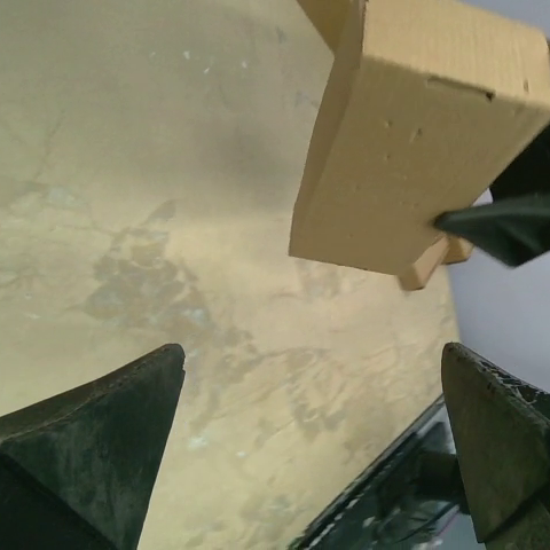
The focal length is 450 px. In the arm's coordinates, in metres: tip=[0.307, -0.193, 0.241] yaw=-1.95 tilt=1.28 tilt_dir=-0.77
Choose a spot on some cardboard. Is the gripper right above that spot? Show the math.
Cardboard: at (441, 88)
Where the gripper would land: (42, 374)
Offset right in the picture ≈ 0.040 m
Offset up in the picture ≈ 0.112 m
Picture right, in the arm's axes = (cos(yaw), sin(yaw)) = (cos(-1.95), sin(-1.95)) = (-0.370, -0.929)
Picture up, in the arm's axes = (-sin(yaw), cos(yaw)) = (0.929, -0.370)
Move = offset right × picture right + offset up × picture up = 0.040 × (-0.370, -0.929) + 0.112 × (0.929, -0.370) = (0.089, -0.079) m
Target = tip + move = (0.307, -0.193) + (0.089, -0.079) = (0.396, -0.272) m
Length of the move = √(0.089² + (-0.079)²) = 0.119 m
Lined up (within 0.02 m)? 0.119 ≥ 0.02, so no
